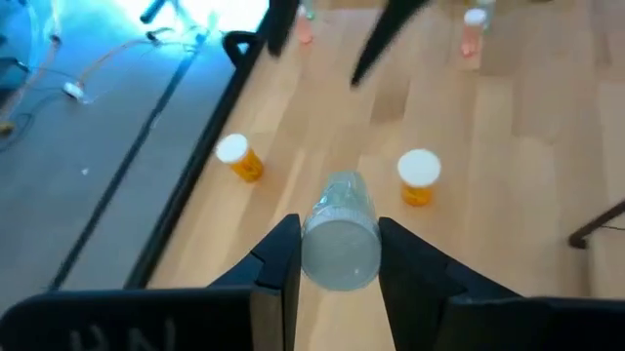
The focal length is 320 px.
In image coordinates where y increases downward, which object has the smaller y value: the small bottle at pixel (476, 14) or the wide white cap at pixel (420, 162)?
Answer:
the small bottle
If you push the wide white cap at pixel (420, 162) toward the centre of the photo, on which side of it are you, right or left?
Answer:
right
